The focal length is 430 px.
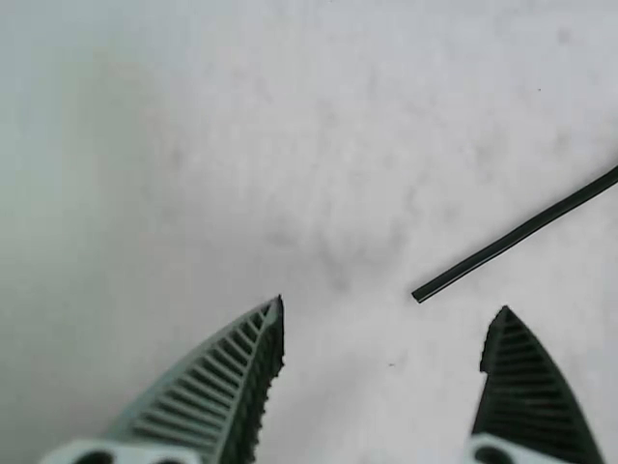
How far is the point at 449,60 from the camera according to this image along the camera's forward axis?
0.569 feet

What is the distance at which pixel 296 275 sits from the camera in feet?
0.55

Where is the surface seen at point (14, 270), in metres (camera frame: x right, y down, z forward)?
(-0.123, 0.016, 0.183)

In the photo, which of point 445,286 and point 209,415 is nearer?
point 209,415

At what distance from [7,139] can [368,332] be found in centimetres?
17.7

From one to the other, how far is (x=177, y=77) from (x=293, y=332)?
4.63 inches

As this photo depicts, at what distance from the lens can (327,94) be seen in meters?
0.18

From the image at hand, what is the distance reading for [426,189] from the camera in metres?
0.17

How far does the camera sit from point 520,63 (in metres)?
0.17

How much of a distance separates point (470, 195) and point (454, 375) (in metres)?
0.07

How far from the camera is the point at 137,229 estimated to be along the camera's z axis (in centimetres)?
17.9

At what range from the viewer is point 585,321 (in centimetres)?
15.3

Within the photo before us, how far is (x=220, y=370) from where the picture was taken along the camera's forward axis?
0.304ft

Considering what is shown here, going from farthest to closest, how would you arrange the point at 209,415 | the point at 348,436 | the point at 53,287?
the point at 53,287 → the point at 348,436 → the point at 209,415

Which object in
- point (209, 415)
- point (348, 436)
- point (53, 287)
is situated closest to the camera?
point (209, 415)

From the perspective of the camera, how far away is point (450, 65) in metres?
0.17

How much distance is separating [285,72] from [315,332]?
0.11m

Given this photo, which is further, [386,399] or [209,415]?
[386,399]

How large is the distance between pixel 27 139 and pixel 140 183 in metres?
0.06

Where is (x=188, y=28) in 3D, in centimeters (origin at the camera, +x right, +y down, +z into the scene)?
(-5.2, -8.8, 19.1)

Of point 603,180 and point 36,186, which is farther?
point 36,186

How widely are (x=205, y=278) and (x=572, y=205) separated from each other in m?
0.14

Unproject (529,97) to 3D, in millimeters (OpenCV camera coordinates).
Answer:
(84, -51, 167)
